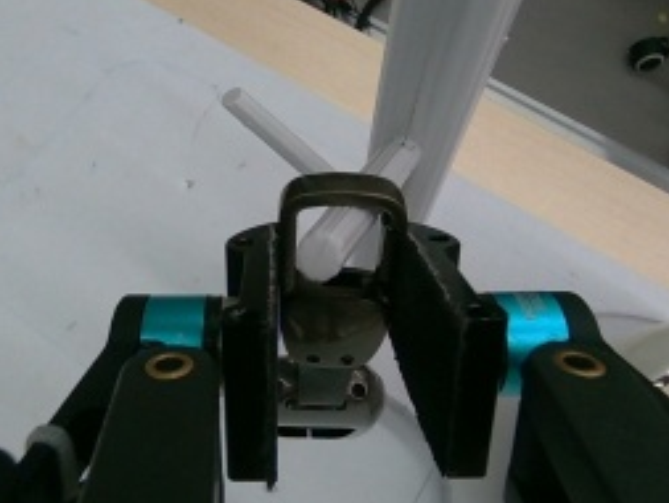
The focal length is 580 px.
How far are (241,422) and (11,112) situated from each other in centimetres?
33.9

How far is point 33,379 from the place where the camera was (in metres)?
0.28

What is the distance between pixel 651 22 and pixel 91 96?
1.25 meters

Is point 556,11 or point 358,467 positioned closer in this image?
point 358,467

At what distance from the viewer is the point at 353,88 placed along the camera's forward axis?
14.33 inches

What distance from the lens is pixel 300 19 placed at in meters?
0.39

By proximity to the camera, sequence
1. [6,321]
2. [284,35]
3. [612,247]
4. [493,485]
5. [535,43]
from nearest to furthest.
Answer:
[493,485]
[6,321]
[612,247]
[284,35]
[535,43]

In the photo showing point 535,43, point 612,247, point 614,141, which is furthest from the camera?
point 535,43

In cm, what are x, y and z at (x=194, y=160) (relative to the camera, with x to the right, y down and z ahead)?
(-8.3, -5.4, 33.1)

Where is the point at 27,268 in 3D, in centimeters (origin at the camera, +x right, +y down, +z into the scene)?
(-16.9, 1.0, 30.2)

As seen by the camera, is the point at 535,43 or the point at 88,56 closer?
the point at 88,56

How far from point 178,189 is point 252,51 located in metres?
0.11

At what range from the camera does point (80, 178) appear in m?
0.32

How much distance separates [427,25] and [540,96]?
1158 millimetres

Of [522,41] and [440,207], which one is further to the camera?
[522,41]

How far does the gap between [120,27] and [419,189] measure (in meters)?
0.31

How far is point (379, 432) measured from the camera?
28.2 cm

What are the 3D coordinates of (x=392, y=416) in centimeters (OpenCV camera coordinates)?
(2.8, 8.1, 28.5)

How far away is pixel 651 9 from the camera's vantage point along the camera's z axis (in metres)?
1.25

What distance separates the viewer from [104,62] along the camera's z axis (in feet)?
1.16

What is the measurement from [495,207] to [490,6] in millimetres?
243

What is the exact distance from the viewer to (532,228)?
1.068 ft

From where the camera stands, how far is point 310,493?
0.887 ft
